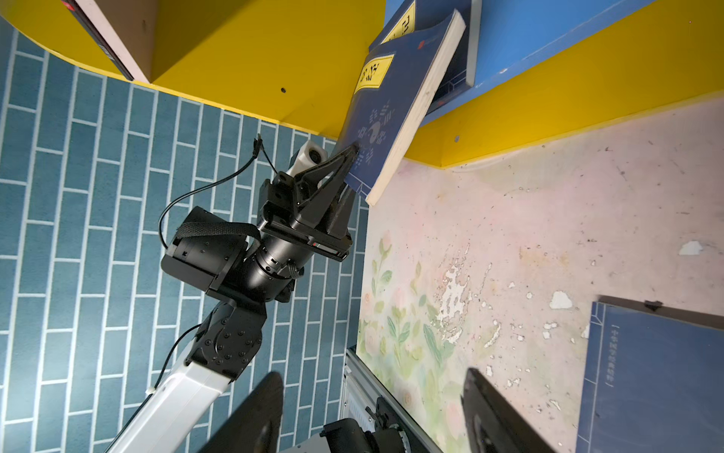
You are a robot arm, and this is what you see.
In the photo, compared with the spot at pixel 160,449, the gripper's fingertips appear higher.
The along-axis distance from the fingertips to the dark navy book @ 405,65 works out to 17.9 cm.
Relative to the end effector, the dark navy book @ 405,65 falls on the right.
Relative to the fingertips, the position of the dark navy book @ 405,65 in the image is higher.
